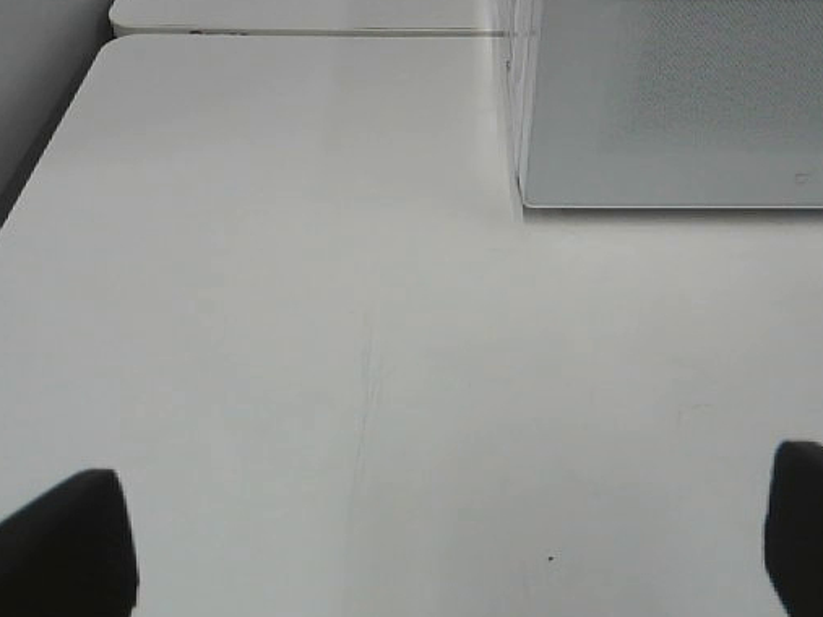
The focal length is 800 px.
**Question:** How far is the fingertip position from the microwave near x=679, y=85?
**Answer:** Approx. 15.4 in.

